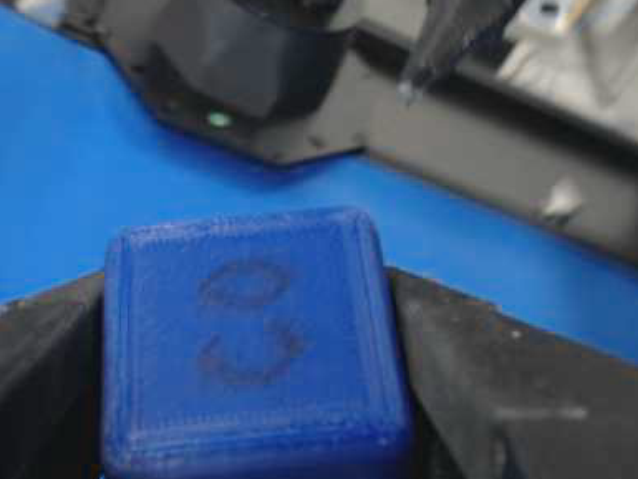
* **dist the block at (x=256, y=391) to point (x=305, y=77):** 60 centimetres
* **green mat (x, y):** Not in view
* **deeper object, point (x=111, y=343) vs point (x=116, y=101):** Point (x=116, y=101)
